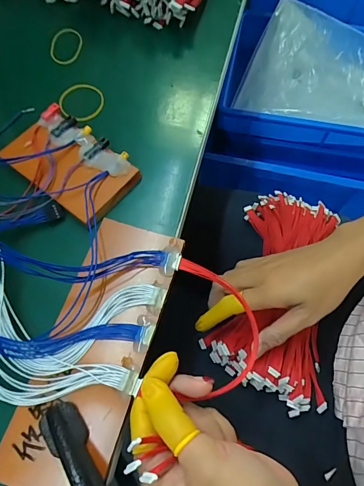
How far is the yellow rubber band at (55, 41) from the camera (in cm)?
40.8
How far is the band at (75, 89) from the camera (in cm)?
37.8
